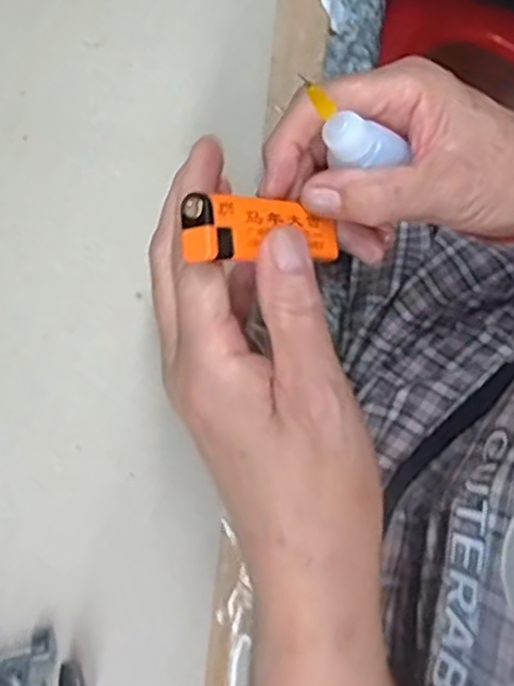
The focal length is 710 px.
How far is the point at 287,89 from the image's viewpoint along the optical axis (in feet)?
1.140

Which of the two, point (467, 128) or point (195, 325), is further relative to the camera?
point (467, 128)

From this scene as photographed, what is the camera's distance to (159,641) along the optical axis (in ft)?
1.074

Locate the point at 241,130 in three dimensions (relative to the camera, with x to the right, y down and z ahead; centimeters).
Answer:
(-0.8, -10.5, 34.0)

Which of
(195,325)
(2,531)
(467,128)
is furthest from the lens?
(2,531)

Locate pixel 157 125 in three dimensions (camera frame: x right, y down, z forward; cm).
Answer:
(-4.8, -10.6, 33.4)

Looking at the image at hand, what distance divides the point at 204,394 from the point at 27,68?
203 mm

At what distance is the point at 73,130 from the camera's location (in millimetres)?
331

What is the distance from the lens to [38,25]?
1.089 ft

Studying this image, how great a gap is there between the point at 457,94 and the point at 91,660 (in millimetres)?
270

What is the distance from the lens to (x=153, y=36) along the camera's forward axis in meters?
0.334

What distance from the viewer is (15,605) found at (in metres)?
0.320

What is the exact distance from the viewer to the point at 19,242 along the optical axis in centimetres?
32.4

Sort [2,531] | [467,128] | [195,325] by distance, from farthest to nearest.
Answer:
[2,531] > [467,128] > [195,325]

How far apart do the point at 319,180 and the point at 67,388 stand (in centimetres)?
14.6

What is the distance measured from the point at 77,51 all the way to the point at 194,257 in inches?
6.60

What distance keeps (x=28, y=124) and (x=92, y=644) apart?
0.230m

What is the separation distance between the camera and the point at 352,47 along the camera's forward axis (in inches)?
13.93

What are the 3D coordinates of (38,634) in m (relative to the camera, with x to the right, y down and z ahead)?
(-0.090, 0.114, 0.316)

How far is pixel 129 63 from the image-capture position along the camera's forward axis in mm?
334

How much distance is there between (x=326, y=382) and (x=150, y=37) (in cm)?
20.3

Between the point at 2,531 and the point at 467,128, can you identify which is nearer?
the point at 467,128
